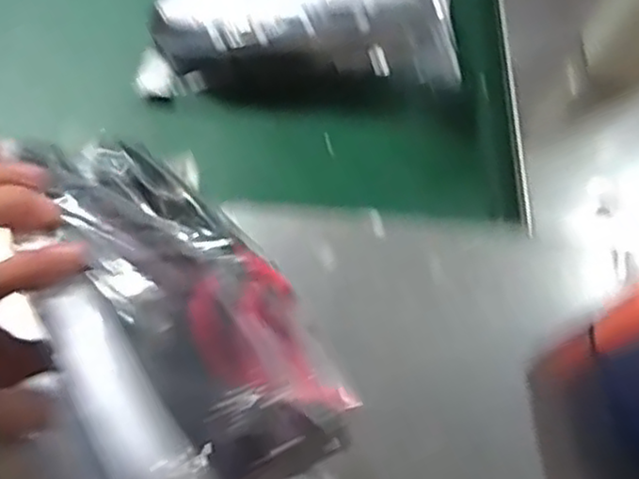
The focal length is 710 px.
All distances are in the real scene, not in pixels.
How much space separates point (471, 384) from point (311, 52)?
0.31 m

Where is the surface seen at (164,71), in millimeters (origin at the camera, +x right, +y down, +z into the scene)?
(-145, -156, 638)

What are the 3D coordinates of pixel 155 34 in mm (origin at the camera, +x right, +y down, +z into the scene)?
(-159, -197, 659)

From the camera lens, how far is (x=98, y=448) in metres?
0.31

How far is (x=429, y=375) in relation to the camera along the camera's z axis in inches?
21.15

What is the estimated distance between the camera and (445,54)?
24.88 inches

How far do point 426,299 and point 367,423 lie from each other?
0.343ft

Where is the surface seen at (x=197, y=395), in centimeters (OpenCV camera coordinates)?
(-5.6, 6.9, 31.5)

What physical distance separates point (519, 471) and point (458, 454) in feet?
0.13

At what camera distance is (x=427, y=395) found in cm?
53.0

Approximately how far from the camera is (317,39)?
62.8 centimetres

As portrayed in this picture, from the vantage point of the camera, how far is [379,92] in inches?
25.43

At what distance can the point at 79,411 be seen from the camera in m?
0.32

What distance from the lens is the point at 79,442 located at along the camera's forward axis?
0.31 metres

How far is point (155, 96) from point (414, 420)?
355 millimetres

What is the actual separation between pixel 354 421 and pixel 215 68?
0.32m

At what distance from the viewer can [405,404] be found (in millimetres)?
531

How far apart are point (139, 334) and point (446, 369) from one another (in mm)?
275
